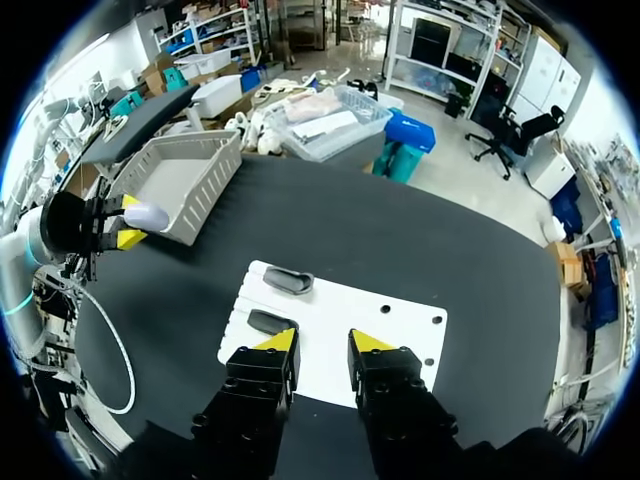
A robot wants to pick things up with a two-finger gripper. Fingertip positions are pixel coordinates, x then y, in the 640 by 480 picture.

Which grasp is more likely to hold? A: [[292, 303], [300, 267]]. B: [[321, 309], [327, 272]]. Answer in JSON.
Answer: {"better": "A", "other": "slips"}

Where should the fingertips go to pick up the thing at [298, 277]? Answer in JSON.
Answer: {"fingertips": [[284, 300], [295, 267]]}

